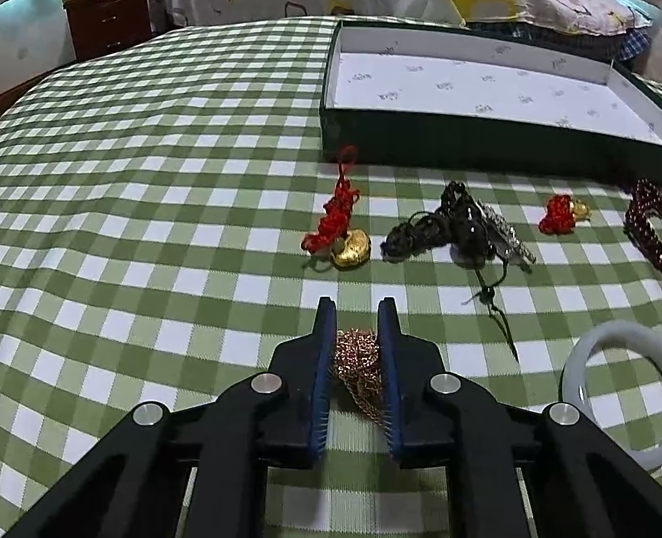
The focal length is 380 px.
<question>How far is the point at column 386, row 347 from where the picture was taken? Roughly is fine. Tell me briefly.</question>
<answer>Approximately 93 millimeters.</answer>
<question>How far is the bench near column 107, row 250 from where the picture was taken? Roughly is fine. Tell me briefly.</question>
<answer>Approximately 175 millimeters.</answer>
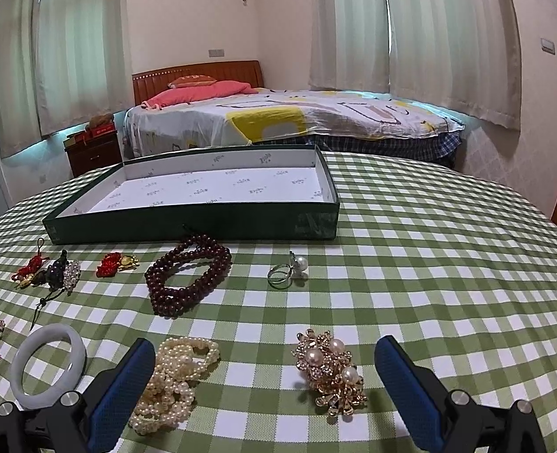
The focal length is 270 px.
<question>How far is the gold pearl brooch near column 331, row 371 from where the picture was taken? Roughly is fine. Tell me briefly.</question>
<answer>Approximately 109 millimeters.</answer>
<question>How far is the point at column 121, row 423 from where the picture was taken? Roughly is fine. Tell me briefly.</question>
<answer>Approximately 59 millimeters.</answer>
